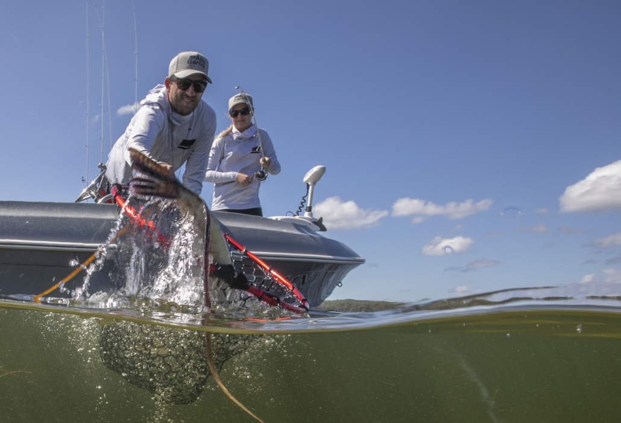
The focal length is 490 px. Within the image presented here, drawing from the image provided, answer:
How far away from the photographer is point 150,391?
2.91m

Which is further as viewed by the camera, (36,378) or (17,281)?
(17,281)

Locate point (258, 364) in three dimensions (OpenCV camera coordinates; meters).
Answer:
(-0.33, 0.97, 3.07)

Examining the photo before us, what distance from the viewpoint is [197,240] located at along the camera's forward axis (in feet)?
10.0

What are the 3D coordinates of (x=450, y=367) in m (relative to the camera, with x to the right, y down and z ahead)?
(0.93, 1.03, 3.21)

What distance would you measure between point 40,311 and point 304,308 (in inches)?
75.8

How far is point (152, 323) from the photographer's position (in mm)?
3137

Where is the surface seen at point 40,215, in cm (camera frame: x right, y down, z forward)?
(-228, 3, 411)

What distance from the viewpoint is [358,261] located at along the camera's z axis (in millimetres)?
5438

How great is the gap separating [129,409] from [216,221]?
1.29m

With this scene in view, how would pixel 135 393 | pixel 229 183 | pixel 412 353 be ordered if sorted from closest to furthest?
pixel 135 393 < pixel 412 353 < pixel 229 183

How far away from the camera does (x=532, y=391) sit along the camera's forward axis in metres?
2.99

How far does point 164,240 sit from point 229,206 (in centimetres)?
171

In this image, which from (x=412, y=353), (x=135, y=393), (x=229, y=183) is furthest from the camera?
(x=229, y=183)

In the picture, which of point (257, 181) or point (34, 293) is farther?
point (257, 181)

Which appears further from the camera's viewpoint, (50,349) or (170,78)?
(170,78)

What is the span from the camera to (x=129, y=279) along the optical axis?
3.83m

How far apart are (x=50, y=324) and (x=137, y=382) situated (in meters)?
1.03

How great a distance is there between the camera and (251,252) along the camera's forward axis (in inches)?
172

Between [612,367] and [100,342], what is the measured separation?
332 cm

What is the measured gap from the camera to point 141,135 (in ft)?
11.9

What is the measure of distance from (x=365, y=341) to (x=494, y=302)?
945mm

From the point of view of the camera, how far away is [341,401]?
3.09 meters
